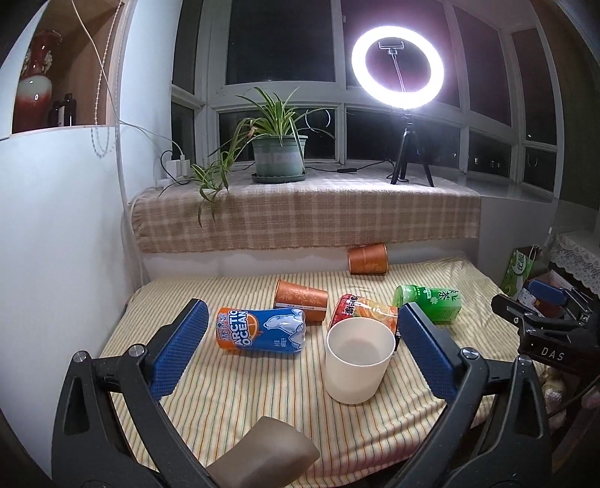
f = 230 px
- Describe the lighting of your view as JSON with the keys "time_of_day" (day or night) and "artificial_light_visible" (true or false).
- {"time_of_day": "night", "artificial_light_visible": true}
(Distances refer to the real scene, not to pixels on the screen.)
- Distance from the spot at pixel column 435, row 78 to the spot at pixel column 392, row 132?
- 76.8 centimetres.
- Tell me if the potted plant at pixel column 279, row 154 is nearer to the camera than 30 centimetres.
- Nope.
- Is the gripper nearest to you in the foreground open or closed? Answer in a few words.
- Open, fingers spread apart
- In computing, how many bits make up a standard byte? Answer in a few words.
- Eight bits
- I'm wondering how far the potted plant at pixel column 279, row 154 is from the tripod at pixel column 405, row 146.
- 32.8 centimetres.
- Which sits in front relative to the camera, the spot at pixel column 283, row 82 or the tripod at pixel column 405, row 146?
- The tripod at pixel column 405, row 146.
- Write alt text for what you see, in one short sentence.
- A gripper reaches over cans and cups lying on a striped cloth below a window ledge.
